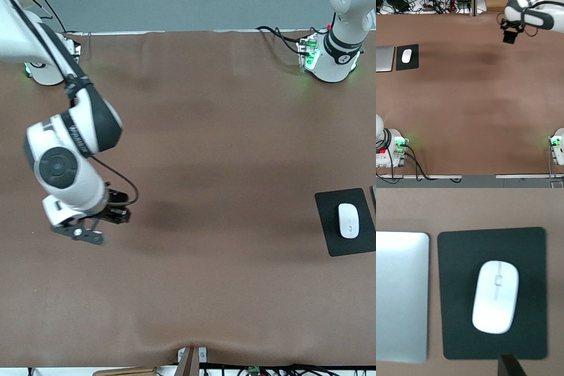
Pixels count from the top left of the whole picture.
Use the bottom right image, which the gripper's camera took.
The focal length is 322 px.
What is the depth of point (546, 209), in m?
0.476
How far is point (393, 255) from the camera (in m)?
0.503
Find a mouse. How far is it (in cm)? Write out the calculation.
Position in the image: (495, 308)
Edges: (489, 333), (501, 261)
Size in pixels = sqrt((501 - 489)^2 + (333 - 261)^2) = 73 px
Actual size ≈ 11.2 cm
Distance from the camera = focal length * actual size / size in pixels = 322 * 11.2 / 73 = 49.4 cm
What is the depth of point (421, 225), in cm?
50.0
